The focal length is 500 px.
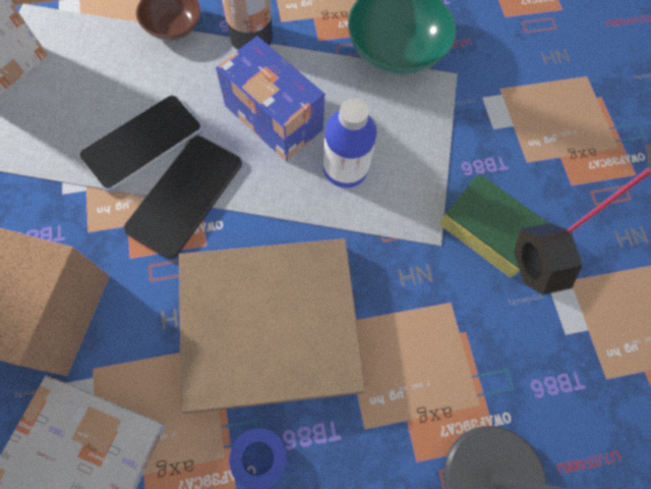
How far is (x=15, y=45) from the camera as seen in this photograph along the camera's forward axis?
0.632 meters

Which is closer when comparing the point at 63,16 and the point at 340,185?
the point at 340,185

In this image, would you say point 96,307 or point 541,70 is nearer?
point 96,307

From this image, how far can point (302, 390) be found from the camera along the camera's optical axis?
0.519 meters

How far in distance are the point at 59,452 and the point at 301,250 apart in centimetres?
31.8

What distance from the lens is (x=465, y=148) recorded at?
0.657 metres

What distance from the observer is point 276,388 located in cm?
51.9

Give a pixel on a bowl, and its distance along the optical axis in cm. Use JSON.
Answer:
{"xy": [401, 34], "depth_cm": 70.9}

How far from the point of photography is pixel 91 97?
0.660m

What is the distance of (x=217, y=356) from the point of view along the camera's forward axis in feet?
1.731

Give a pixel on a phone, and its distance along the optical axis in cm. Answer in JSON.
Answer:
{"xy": [183, 197], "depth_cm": 60.7}

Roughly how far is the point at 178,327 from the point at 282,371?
13.2cm

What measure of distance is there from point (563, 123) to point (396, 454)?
476mm

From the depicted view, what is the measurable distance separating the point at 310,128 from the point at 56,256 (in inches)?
12.48

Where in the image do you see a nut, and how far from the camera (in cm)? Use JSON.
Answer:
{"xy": [552, 256], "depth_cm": 30.2}

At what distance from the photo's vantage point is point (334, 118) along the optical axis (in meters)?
0.549

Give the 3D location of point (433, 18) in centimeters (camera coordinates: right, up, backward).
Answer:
(14.9, 31.1, -69.6)

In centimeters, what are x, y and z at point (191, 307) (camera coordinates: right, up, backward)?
(-14.4, -6.7, -54.4)

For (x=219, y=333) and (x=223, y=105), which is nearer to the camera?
(x=219, y=333)

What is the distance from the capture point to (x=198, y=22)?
2.331 ft
